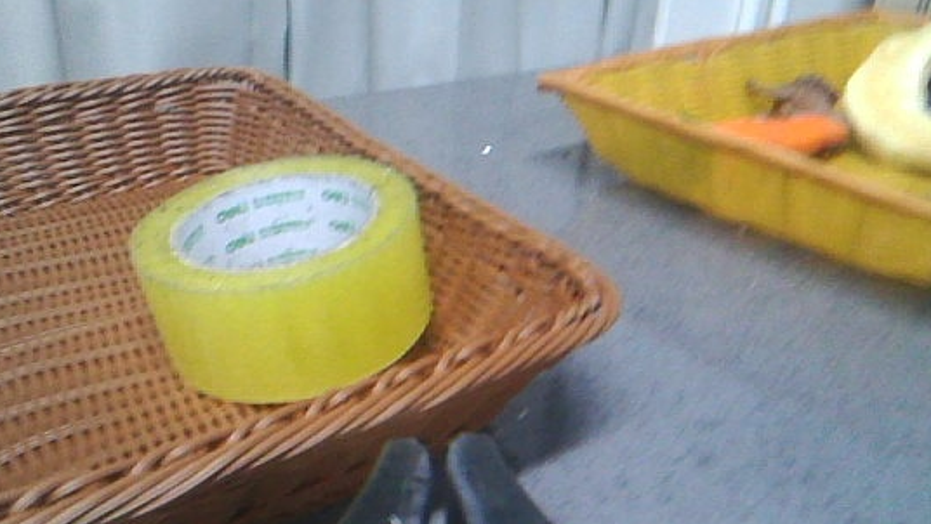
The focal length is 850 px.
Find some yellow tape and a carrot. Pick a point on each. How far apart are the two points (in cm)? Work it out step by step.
Yellow tape: pixel (282, 269), depth ≈ 29.4 cm
Carrot: pixel (803, 132), depth ≈ 54.1 cm
Offset across the image ≈ 29.9 cm
Depth offset = 54.1 − 29.4 = 24.7 cm
Total distance = √(offset across the image² + depth offset²) = √(29.9² + 24.7²) = 38.8 cm
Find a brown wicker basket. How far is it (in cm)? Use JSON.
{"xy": [77, 517], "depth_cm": 19.7}
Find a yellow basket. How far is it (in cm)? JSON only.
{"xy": [883, 219], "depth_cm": 40.0}
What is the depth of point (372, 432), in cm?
24.0
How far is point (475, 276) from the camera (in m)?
0.35
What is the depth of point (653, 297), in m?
0.42
